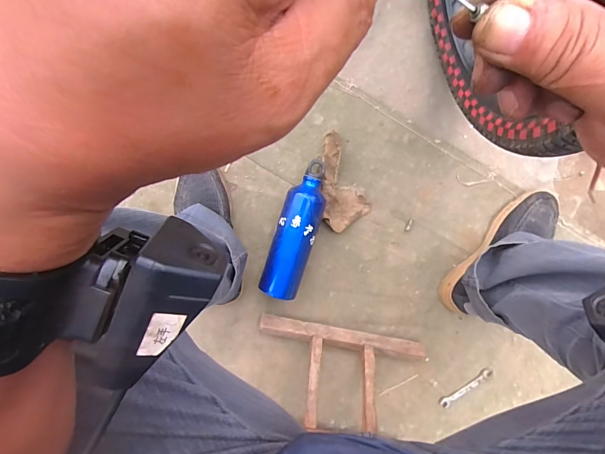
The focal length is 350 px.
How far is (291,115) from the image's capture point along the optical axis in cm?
9.1

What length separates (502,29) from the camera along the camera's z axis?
0.115 metres

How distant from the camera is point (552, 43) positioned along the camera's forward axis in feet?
0.369

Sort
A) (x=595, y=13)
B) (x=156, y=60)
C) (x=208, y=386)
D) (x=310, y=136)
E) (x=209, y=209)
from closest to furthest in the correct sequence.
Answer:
1. (x=156, y=60)
2. (x=595, y=13)
3. (x=208, y=386)
4. (x=209, y=209)
5. (x=310, y=136)

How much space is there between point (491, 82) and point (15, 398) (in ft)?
0.679

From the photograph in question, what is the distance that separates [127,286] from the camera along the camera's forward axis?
0.118m

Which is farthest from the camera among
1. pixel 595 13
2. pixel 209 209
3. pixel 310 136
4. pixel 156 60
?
pixel 310 136

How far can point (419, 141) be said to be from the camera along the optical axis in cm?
62.9

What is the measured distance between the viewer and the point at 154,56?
69 millimetres

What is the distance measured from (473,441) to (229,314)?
17.83 inches

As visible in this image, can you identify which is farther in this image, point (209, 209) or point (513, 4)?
point (209, 209)

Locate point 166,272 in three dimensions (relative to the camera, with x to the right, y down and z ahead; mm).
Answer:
(-46, 15, 116)

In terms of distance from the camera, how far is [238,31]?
0.071 meters

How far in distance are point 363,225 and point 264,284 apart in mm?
212

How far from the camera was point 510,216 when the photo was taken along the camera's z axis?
2.095ft

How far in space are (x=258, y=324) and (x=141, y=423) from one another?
1.442ft

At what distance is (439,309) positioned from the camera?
68.1 centimetres

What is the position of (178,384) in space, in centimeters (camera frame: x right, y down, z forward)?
(-9.3, 11.8, 26.0)

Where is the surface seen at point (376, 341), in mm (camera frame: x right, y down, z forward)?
(140, 217, 668)

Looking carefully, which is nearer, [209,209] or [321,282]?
[209,209]

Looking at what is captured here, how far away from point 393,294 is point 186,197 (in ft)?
1.388

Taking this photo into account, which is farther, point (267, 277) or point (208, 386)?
point (267, 277)
